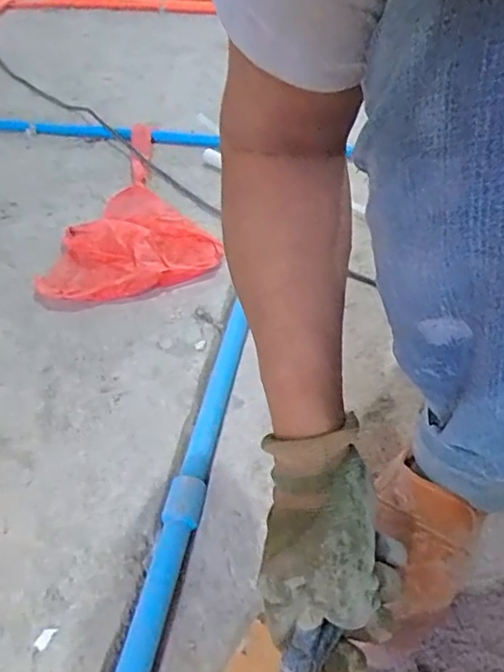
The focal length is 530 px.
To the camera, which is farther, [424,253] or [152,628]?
[152,628]

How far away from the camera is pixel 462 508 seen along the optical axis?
1.397 feet

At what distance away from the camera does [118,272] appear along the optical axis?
698mm

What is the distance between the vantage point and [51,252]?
2.497 ft

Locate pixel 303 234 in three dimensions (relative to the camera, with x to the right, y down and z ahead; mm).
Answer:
(31, -61, 320)

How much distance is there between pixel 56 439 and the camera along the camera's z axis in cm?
55.9

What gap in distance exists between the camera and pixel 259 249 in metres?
0.326

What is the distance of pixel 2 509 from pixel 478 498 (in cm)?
42.4

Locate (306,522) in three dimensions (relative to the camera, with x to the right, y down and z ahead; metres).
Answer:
(0.030, 0.103, 0.298)

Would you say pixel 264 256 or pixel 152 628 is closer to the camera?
pixel 264 256

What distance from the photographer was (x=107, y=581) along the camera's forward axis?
1.510ft

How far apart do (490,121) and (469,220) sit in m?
0.038

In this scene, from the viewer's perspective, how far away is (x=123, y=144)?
977 millimetres

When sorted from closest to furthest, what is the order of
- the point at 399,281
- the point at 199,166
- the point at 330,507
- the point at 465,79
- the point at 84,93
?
1. the point at 465,79
2. the point at 399,281
3. the point at 330,507
4. the point at 199,166
5. the point at 84,93

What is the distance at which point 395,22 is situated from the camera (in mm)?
185

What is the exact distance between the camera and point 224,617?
448mm

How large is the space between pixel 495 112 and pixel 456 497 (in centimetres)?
33.8

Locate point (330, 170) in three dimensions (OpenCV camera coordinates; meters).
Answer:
(0.050, -0.105, 0.335)

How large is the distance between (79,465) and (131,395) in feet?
0.307

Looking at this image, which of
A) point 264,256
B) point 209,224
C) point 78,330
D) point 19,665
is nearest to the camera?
point 264,256

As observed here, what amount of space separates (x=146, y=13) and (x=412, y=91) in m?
1.709

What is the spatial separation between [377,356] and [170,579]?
33.3cm

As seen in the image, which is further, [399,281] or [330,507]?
[330,507]
